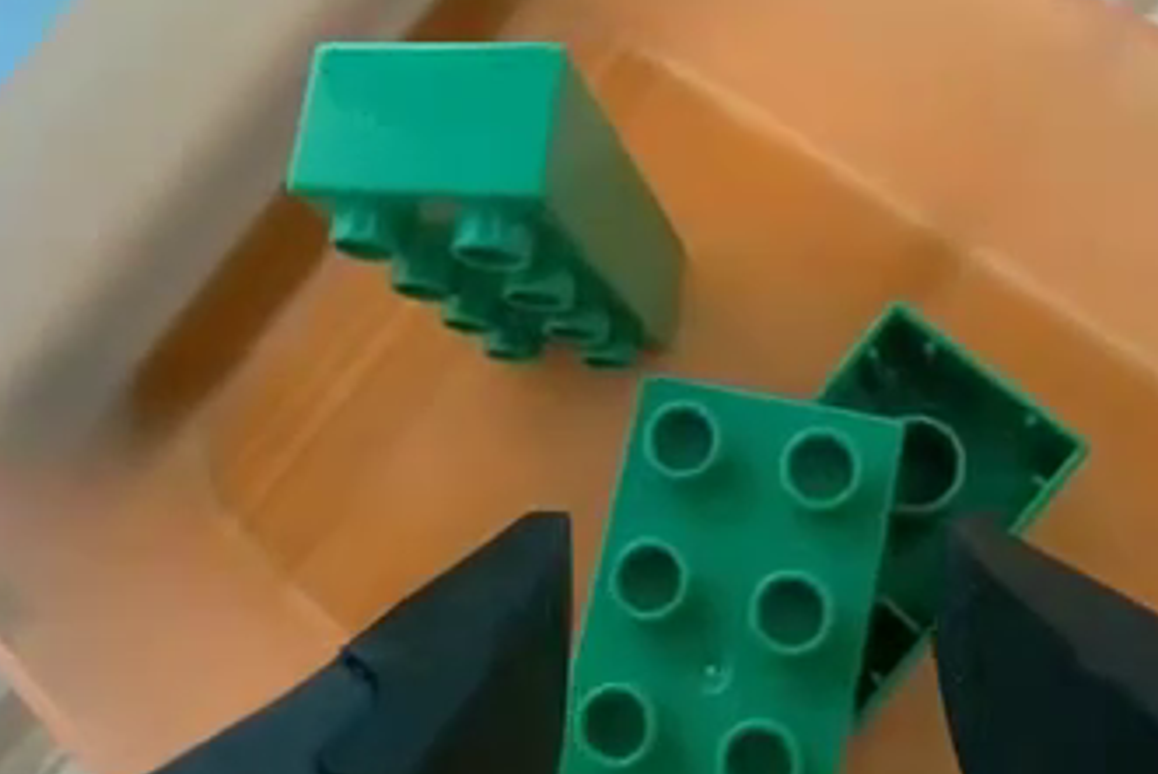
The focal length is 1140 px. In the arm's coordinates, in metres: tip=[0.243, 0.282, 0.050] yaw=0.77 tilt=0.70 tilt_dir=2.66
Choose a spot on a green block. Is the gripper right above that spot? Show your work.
Green block: at (711, 681)
Spot straight below the gripper: (794, 591)
Error right in the image ≈ -0.009 m
Error up in the image ≈ -0.009 m
Image right, in the arm's axes = (cos(yaw), sin(yaw)) = (cos(0.77), sin(0.77)) = (0.718, 0.696)
Image up, in the arm's axes = (-sin(yaw), cos(yaw)) = (-0.696, 0.718)
Move = error right * image right + error up * image up = -0.009 * (0.718, 0.696) + (-0.009) * (-0.696, 0.718) = (0.000, -0.013) m
Goal = tip + move = (0.243, 0.282) + (0.000, -0.013) = (0.243, 0.269) m
Length of the move = sqrt(0.000^2 + (-0.013)^2) = 0.013 m
Lined up (within 0.02 m)? 0.013 < 0.02, so yes
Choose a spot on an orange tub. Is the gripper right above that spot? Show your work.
Orange tub: at (169, 260)
Spot straight below the gripper: (794, 591)
Error right in the image ≈ -0.101 m
Error up in the image ≈ 0.056 m
Image right, in the arm's axes = (cos(yaw), sin(yaw)) = (cos(0.77), sin(0.77)) = (0.718, 0.696)
Image up, in the arm's axes = (-sin(yaw), cos(yaw)) = (-0.696, 0.718)
Move = error right * image right + error up * image up = -0.101 * (0.718, 0.696) + 0.056 * (-0.696, 0.718) = (-0.111, -0.030) m
Goal = tip + move = (0.243, 0.282) + (-0.111, -0.030) = (0.132, 0.252) m
Length of the move = sqrt((-0.111)^2 + (-0.030)^2) = 0.115 m
Lined up (within 0.02 m)? 0.115 >= 0.02, so no
